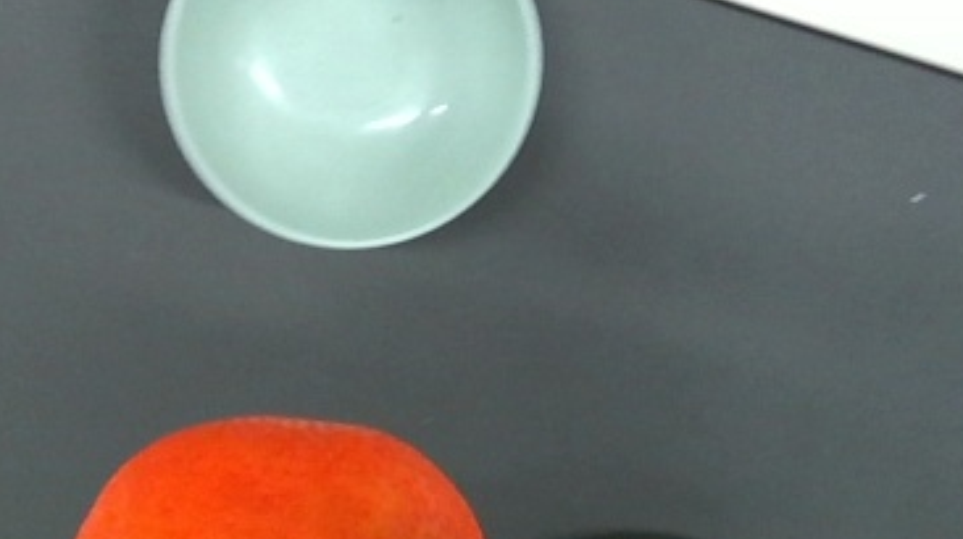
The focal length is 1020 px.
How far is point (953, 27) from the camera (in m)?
0.41
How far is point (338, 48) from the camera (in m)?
0.41
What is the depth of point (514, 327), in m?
0.47
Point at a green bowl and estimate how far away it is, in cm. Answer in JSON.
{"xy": [348, 46], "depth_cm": 41.0}
